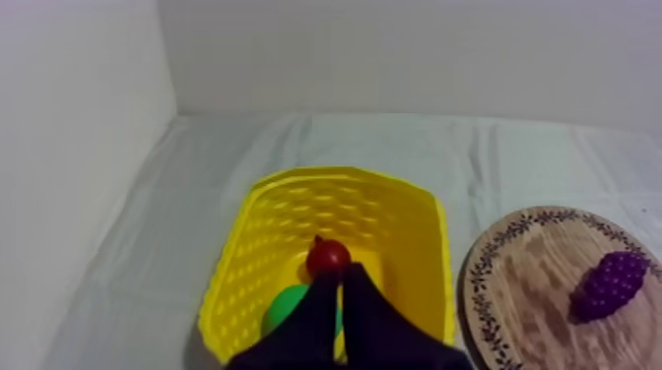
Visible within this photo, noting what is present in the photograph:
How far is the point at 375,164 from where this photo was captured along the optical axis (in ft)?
1.949

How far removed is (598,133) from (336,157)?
56.8cm

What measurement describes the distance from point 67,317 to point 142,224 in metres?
0.181

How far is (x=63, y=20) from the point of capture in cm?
37.0

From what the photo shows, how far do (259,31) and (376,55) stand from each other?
21.7 centimetres

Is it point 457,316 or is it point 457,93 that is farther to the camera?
point 457,93

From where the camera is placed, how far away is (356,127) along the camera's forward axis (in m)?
0.677

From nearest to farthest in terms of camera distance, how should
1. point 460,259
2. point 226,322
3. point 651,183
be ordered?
point 226,322, point 460,259, point 651,183

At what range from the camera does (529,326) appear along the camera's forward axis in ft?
1.186

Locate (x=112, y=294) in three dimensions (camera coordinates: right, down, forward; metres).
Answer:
(-0.281, 0.138, 0.420)

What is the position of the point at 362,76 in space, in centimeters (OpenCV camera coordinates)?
(5.8, -20.6, 68.0)

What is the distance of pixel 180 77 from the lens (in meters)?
0.704

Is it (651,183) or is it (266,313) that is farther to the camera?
(651,183)

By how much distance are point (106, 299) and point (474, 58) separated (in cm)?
70.6

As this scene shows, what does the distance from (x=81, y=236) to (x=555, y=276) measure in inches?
25.01

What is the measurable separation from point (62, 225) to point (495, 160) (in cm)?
66.0

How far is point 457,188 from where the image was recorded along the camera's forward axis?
0.543 meters

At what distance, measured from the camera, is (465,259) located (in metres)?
0.445

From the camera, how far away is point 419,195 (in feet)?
1.227

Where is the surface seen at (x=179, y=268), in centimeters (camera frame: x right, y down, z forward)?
(-19.1, 10.1, 45.0)

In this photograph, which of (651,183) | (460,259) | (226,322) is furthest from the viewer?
(651,183)

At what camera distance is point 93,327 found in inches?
15.00
